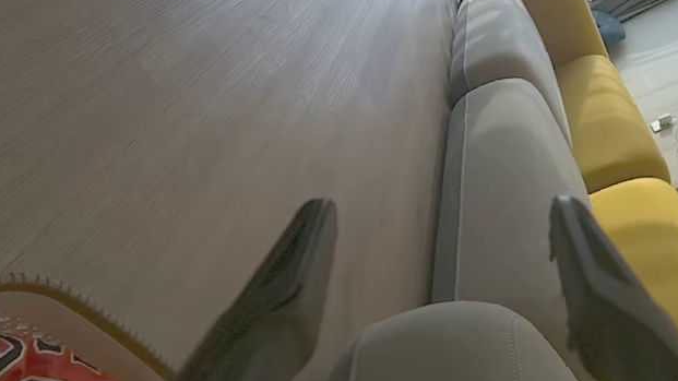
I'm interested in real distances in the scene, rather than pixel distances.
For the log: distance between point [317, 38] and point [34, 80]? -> 2.3 feet.
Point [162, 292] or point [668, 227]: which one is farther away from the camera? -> Point [668, 227].
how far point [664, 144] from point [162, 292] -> 7.8 feet.
